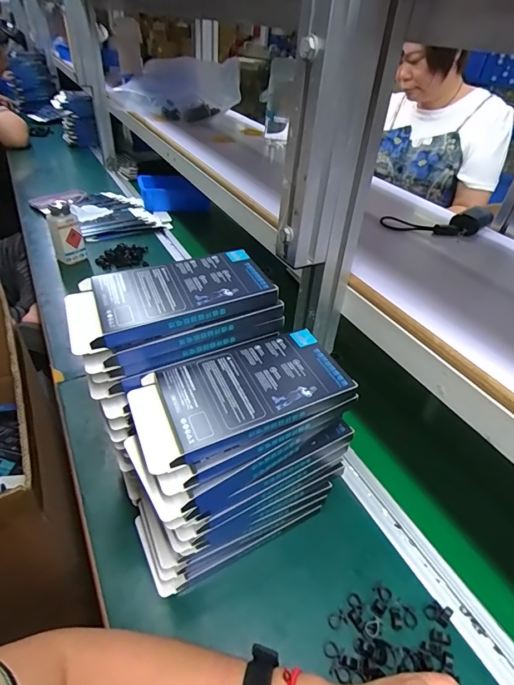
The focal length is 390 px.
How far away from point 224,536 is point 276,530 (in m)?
0.072

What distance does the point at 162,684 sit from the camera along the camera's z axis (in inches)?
11.47

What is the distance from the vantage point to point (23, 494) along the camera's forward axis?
0.441m

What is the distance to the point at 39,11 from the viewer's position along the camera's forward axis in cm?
199.7

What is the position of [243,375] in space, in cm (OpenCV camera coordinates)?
(-1.3, 3.1, 37.1)

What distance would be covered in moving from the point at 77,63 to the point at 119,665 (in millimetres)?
1497

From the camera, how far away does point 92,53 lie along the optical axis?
3.878ft

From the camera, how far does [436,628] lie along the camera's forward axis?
0.383 meters

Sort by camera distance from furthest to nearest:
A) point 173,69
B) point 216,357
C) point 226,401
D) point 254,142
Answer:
point 173,69
point 254,142
point 216,357
point 226,401

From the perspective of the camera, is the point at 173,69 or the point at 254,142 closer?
the point at 254,142

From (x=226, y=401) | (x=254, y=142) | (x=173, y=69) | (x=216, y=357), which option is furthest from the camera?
(x=173, y=69)

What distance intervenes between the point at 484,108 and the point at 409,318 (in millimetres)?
970

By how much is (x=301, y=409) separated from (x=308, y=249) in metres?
0.166

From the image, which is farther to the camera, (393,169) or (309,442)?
(393,169)

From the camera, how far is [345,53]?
0.998 ft

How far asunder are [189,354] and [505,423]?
0.956 feet

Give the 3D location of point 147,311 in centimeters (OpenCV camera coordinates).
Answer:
(-10.0, -2.9, 36.1)

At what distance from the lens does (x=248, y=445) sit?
33.5 centimetres

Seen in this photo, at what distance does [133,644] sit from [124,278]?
31.9 cm

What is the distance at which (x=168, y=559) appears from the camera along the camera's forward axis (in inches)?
15.26

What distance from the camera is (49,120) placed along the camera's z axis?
180.2 cm

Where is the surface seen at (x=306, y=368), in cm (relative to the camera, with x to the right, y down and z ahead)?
(4.8, 2.5, 37.9)
